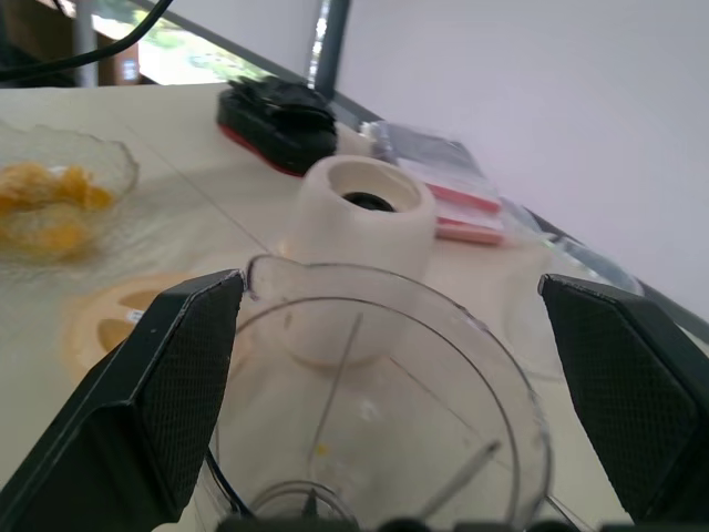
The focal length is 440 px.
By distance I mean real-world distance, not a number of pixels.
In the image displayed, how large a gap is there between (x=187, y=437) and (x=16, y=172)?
0.458m

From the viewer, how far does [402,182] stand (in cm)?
35.9

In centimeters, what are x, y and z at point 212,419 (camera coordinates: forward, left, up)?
(8.1, 2.6, -3.0)

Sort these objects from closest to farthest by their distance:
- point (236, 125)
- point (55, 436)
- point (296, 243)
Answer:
point (55, 436) < point (296, 243) < point (236, 125)

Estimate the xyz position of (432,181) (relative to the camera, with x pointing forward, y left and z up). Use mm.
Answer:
(581, -111, 107)

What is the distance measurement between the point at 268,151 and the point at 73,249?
0.300 metres

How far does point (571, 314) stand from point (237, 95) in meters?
0.650

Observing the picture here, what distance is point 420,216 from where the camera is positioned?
310 mm

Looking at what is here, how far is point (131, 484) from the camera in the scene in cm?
6.1

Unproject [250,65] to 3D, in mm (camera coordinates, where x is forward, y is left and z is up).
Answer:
(1188, 267, 533)

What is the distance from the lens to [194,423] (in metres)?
0.073

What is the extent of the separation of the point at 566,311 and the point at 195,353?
74 millimetres

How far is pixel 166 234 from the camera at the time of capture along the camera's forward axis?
0.440 meters

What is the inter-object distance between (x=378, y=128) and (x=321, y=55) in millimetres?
435

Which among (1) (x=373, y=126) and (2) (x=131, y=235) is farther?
(1) (x=373, y=126)

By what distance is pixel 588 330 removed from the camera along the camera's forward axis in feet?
0.267

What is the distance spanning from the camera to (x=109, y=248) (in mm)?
400

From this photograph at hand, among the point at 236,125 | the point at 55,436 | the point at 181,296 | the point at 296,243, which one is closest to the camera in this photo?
the point at 55,436

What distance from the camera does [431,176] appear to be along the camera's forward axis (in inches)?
23.38

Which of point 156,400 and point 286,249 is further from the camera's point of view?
point 286,249

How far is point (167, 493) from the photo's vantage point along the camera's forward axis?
65 mm

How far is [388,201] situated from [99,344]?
23.7cm

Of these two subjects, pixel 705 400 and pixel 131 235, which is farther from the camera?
pixel 131 235
